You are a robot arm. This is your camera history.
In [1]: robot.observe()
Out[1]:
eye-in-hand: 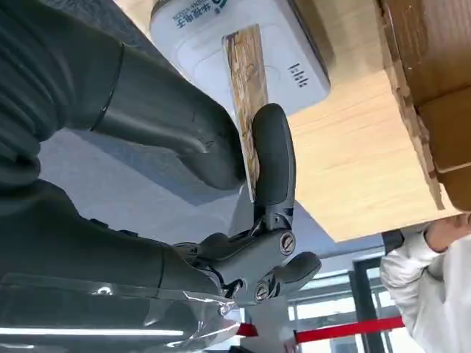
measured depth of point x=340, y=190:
0.448 m
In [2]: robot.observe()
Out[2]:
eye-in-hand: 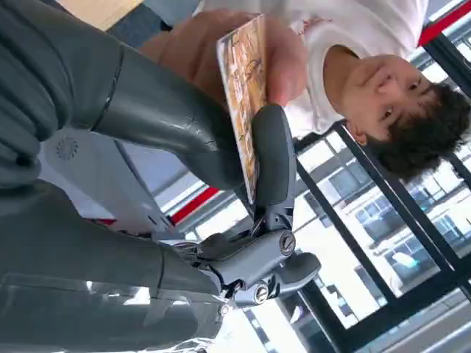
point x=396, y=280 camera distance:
3.250 m
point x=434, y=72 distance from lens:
3.385 m
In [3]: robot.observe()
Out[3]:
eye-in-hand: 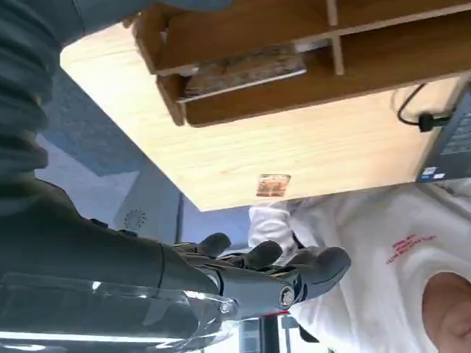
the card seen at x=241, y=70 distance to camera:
0.150 m
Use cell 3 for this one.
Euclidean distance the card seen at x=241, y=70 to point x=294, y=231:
0.768 m
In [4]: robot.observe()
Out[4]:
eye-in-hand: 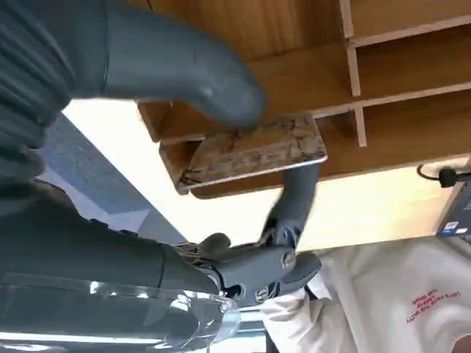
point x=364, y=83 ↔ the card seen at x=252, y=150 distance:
0.066 m
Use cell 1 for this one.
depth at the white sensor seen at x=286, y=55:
0.214 m
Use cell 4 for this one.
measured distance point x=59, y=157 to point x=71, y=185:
0.244 m
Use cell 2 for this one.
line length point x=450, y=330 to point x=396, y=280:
0.712 m
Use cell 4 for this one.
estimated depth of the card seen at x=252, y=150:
0.127 m
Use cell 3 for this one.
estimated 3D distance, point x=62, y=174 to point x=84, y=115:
0.629 m
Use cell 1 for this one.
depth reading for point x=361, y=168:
0.399 m
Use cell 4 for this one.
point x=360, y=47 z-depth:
0.163 m
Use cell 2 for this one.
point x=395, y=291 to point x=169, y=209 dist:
2.620 m
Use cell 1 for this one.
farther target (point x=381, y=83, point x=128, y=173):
point x=128, y=173
